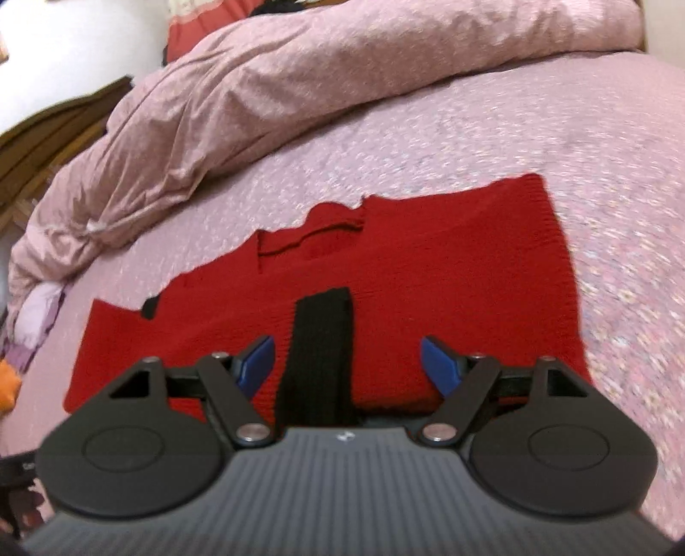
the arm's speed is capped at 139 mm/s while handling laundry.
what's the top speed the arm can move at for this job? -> the arm can go up to 139 mm/s.
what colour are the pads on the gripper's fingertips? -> blue
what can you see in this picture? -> there's a knitted top with a dark cuff, a bed with a floral sheet, a bunched-up duvet, some wooden furniture at the back and a gripper in front.
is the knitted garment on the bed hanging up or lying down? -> it's lying down on the bed.
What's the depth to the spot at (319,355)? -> 17.8 cm, roughly.
